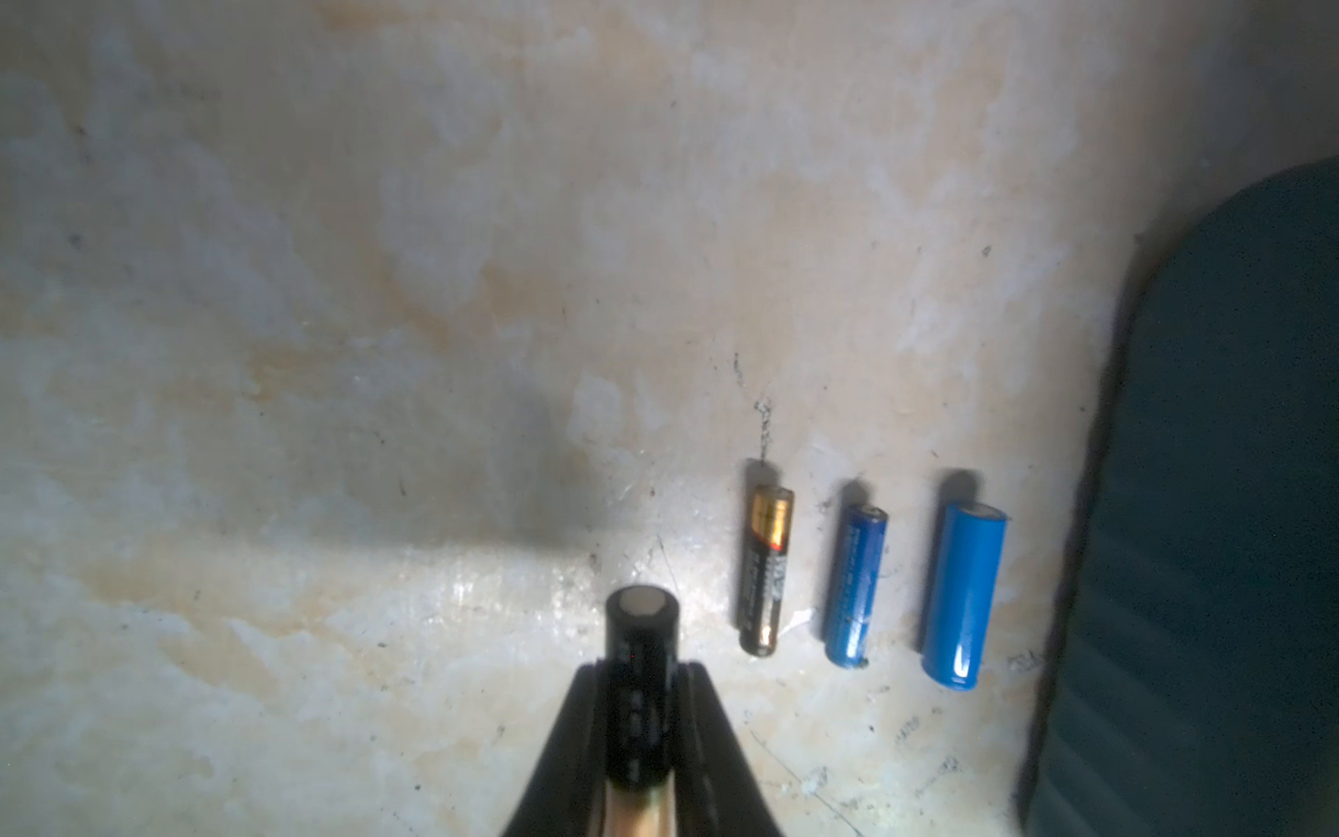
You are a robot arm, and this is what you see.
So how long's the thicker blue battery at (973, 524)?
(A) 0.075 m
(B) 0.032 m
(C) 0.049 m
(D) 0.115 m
(C)
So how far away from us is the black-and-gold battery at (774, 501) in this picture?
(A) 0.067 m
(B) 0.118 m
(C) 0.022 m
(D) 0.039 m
(B)
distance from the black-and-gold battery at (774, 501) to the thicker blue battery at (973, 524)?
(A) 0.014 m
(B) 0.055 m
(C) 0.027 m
(B)
